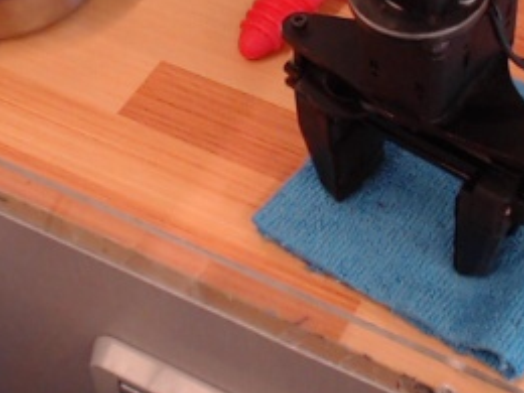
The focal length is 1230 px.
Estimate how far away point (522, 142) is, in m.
0.36
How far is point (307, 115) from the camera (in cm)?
39.9
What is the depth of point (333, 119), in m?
0.40
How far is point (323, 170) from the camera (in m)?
0.42
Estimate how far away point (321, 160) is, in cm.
41.4
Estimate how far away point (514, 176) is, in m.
0.36
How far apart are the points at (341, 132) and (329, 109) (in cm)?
1.8
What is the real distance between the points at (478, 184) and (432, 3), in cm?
7.4
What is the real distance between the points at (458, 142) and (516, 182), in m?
0.02
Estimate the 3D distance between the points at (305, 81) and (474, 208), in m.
0.07
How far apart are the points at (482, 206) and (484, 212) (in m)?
0.003
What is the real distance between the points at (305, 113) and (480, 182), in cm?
6.3
